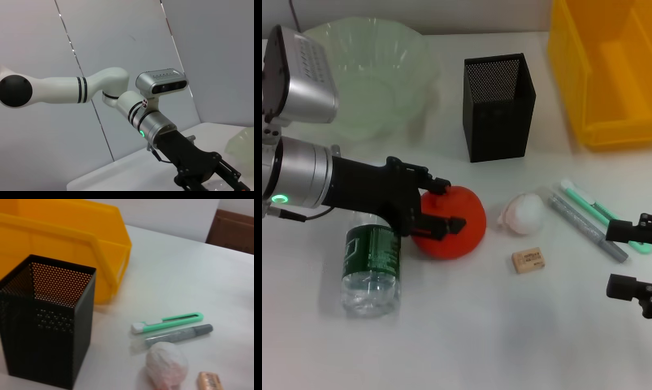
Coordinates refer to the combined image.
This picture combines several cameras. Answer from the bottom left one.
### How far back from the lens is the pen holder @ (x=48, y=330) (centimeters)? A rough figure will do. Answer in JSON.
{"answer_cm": 21}

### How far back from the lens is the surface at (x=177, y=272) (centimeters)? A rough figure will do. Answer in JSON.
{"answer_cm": 51}

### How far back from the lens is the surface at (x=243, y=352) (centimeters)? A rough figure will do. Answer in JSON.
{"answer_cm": 34}

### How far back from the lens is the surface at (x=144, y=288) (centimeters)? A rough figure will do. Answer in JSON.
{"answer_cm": 44}

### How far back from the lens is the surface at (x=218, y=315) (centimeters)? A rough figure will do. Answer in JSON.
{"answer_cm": 40}

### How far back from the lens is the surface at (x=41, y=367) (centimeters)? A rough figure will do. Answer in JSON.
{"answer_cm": 24}

